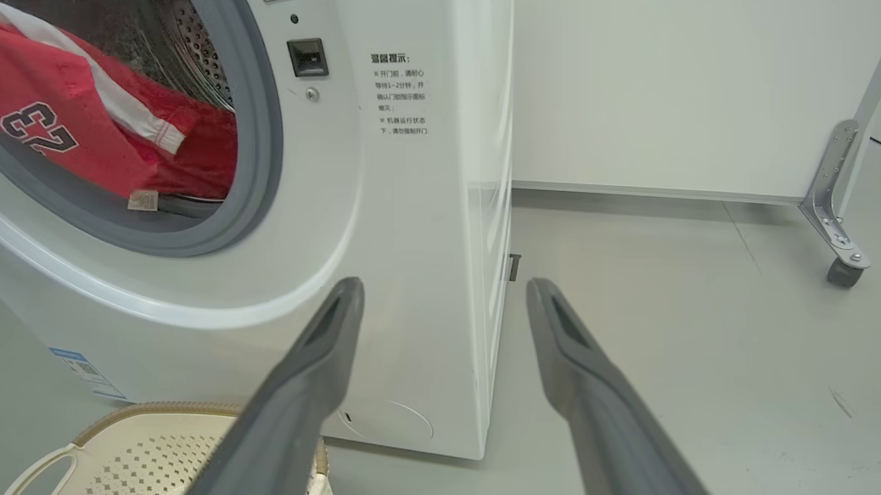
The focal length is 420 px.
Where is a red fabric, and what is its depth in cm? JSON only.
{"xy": [19, 80], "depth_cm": 25.0}
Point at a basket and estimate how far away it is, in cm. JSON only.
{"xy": [140, 453], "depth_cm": 45.7}
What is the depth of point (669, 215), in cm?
85.6
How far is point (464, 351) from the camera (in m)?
0.357
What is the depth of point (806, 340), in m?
0.575
